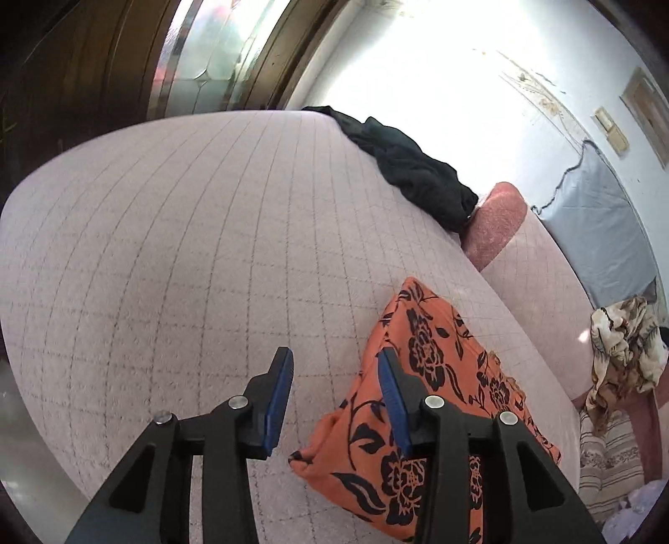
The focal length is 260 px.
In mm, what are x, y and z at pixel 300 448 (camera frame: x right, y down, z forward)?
(-23, 112, 154)

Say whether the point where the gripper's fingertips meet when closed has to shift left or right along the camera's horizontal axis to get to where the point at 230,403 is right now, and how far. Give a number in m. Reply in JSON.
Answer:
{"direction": "left", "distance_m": 0.033}

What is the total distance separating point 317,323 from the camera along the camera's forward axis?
0.747 ft

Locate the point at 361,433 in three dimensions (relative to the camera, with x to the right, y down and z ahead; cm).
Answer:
(1.8, 8.8, 13.8)

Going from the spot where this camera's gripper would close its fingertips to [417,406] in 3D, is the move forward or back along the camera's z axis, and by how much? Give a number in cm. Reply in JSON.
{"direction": "back", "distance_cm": 5.5}

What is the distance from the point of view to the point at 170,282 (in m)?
0.176

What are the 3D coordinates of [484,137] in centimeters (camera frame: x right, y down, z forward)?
(51.1, -50.4, 64.4)

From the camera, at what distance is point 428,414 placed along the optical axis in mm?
70

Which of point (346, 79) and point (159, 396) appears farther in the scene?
point (346, 79)

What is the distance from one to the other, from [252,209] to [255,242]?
0.054 meters

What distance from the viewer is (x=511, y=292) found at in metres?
0.555

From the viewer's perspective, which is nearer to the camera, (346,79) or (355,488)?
(355,488)

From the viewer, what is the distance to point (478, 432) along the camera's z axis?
6.4 centimetres

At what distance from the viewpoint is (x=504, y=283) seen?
0.558m

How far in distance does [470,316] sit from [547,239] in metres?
0.420

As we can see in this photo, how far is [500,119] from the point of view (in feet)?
1.901

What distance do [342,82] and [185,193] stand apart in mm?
932

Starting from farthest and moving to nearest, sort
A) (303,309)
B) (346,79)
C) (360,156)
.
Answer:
(346,79)
(360,156)
(303,309)

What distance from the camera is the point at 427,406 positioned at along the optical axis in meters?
0.072

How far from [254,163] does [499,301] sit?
1.948 ft

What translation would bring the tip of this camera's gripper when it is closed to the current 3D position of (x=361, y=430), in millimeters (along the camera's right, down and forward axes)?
(18, 52, 9)

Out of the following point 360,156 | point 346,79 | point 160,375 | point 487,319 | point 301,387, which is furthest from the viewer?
point 346,79

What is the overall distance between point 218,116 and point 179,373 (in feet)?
1.552

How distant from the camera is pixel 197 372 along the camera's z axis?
0.499ft

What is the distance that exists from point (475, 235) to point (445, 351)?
0.442 meters

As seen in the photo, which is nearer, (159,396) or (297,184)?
(159,396)

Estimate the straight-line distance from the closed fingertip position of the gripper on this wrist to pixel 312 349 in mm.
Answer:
82
